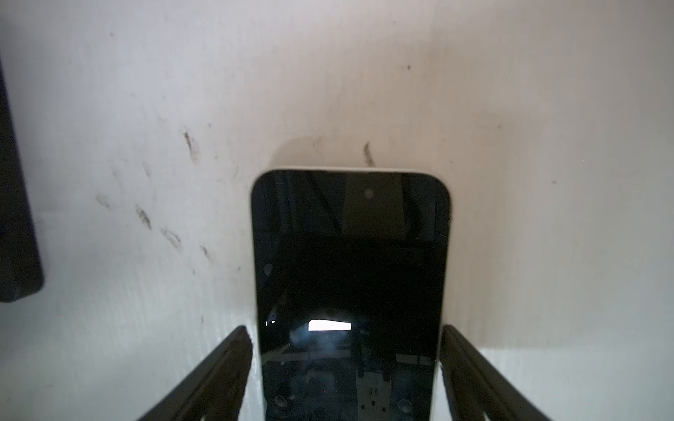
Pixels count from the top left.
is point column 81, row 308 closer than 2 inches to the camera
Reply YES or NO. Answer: NO.
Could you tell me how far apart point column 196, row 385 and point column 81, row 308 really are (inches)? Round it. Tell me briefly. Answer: Approximately 4 inches.
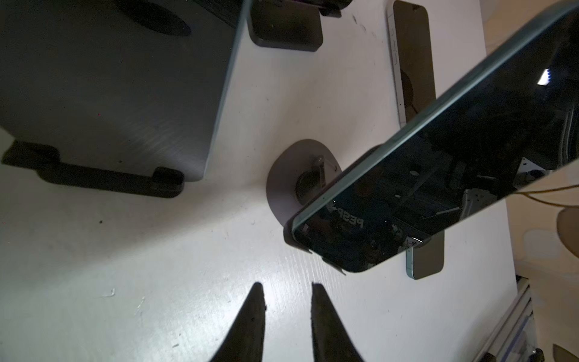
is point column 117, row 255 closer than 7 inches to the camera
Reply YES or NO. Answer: YES.
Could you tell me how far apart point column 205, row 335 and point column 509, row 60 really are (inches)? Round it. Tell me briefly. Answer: Approximately 8 inches.
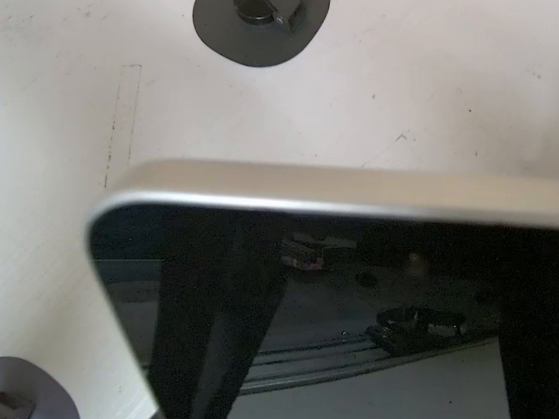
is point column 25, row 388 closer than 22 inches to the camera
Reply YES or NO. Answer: YES.
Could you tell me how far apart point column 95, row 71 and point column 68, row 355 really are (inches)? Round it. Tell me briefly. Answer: Approximately 6 inches.
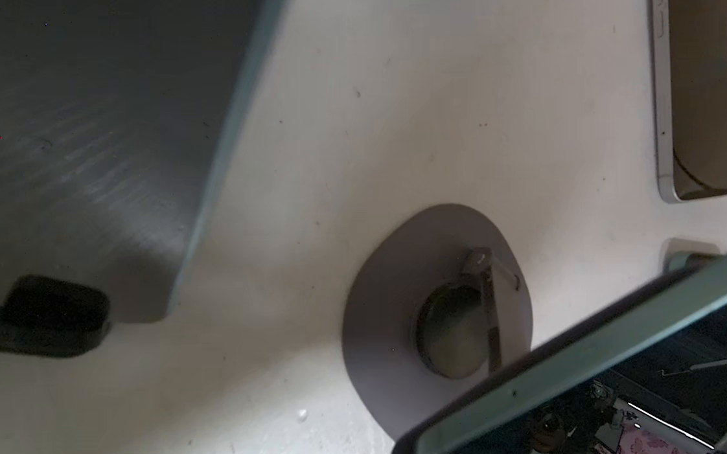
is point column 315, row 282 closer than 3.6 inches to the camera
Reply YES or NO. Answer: NO.
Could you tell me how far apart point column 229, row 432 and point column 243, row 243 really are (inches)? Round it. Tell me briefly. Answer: Approximately 2 inches.
